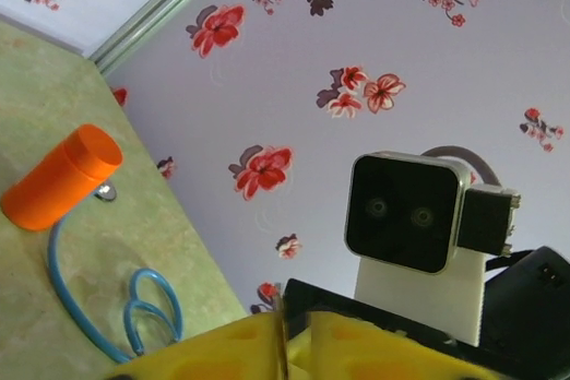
- the orange cylinder at (84,161) forward offset from the gripper tips along the tool axis: 26.4 cm
- the orange cylinder at (84,161) lateral side relative to the gripper: left
